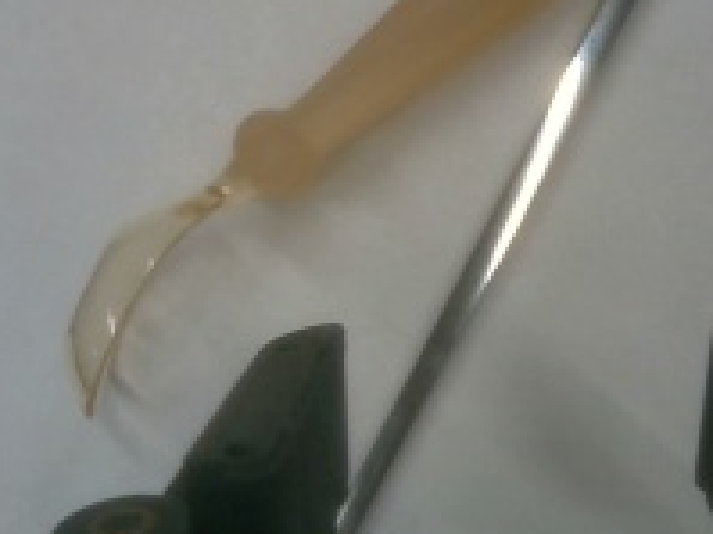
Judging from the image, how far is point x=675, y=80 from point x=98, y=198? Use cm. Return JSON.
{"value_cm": 11.2}
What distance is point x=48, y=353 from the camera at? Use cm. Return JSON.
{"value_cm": 15.5}
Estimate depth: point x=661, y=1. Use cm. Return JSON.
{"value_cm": 14.6}
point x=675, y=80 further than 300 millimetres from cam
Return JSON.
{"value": false}
